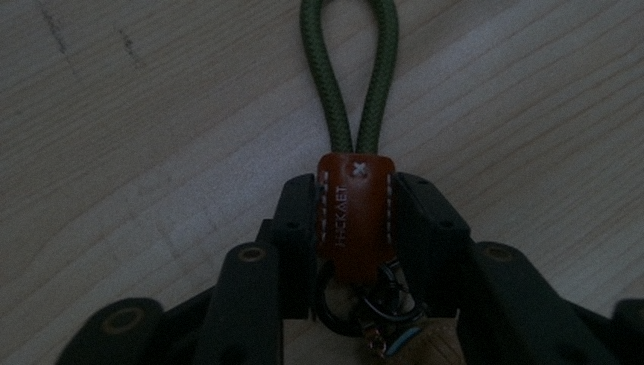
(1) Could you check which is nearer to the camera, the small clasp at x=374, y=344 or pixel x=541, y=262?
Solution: That's the small clasp at x=374, y=344.
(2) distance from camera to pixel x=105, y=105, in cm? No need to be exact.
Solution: I'd say 11 cm.
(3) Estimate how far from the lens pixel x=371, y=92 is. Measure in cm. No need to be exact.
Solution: Approximately 11 cm.
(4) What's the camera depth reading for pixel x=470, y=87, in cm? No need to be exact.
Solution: About 11 cm.
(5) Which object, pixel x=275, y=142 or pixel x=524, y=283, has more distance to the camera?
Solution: Pixel x=275, y=142, I'd say.
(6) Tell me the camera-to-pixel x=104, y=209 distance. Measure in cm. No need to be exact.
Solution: About 11 cm from the camera.
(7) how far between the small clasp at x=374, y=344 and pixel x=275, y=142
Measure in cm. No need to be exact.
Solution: Around 7 cm, point to point.
